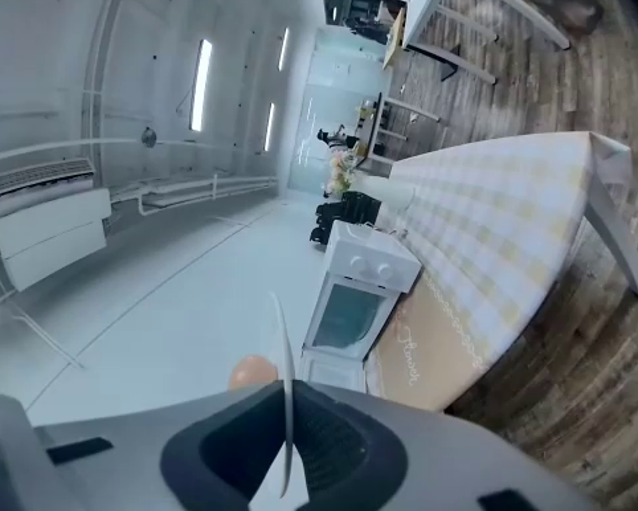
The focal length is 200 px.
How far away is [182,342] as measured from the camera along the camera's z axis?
0.864 metres

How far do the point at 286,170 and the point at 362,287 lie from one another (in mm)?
5365

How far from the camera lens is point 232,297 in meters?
1.331

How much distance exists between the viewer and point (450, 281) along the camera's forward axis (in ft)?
1.334

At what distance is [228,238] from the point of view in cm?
225.3

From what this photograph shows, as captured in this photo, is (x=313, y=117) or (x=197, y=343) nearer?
(x=197, y=343)

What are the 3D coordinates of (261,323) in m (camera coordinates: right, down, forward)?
(-0.363, 0.432, 1.181)

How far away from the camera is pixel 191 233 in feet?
7.118

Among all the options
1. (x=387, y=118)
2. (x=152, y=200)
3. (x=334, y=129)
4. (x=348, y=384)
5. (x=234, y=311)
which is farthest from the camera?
(x=334, y=129)

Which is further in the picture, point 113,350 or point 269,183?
point 269,183

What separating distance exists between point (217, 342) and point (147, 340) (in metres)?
0.406

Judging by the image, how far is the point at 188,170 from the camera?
309.5 centimetres

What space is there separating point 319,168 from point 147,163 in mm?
4015

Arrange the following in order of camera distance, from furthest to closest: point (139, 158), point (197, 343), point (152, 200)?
point (139, 158)
point (152, 200)
point (197, 343)

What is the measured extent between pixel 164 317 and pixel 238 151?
482.6 centimetres

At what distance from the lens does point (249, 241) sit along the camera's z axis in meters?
2.318

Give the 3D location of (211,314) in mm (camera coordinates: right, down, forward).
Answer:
(-689, 368, 1121)

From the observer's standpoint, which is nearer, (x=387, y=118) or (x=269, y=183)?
(x=387, y=118)

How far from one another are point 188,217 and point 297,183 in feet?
11.126

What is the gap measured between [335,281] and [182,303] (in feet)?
3.700

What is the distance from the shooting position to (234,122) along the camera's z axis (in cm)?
409.2

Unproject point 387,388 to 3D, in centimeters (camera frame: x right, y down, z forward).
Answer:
(20.7, 37.1, 48.9)

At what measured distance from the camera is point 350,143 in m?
4.096
